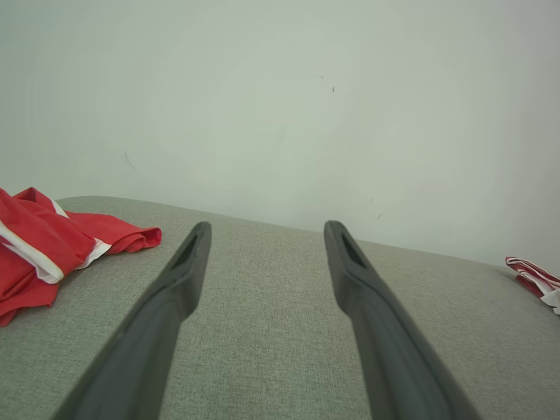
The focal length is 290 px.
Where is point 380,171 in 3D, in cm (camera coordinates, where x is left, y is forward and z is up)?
(-20.5, 60.0, 8.1)

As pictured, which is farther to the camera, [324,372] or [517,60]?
[517,60]

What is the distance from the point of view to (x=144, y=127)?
541 mm

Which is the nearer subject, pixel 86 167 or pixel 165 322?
pixel 165 322

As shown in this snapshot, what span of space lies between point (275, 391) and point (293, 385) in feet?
0.050

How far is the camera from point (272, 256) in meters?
0.358

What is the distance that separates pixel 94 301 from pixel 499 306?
1.525ft

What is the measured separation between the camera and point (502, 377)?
0.863ft

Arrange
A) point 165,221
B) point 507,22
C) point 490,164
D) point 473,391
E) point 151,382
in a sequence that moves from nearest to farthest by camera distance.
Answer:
point 151,382, point 473,391, point 165,221, point 507,22, point 490,164

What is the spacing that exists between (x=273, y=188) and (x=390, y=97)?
28.6 cm

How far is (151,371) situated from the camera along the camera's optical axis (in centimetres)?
6.2

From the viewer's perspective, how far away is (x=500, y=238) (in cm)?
67.3

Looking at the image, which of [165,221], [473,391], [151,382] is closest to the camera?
[151,382]

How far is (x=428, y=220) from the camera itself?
0.647 meters

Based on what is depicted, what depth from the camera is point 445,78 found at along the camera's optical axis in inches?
21.36

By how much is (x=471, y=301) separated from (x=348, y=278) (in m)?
0.374

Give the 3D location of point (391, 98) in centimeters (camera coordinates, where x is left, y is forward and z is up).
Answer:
(-21.3, 55.0, 21.4)

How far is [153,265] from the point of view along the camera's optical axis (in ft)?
0.966

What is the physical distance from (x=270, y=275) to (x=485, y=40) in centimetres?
58.5

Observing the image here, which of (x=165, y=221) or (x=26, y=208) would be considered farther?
(x=165, y=221)

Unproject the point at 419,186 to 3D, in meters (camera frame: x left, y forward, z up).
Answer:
(-0.293, 0.617, 0.051)

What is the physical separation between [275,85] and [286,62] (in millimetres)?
45

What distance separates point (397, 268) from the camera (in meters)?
0.408
